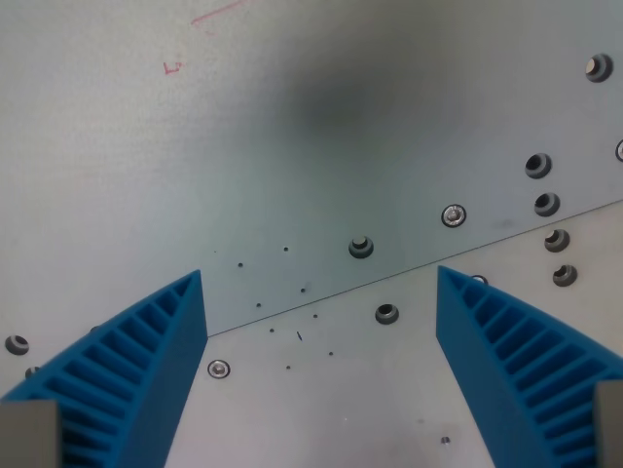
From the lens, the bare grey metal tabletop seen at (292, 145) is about 40 cm away.
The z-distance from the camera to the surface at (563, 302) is 46 cm.
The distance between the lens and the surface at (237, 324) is 46 cm.
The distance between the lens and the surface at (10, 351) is 46 cm.
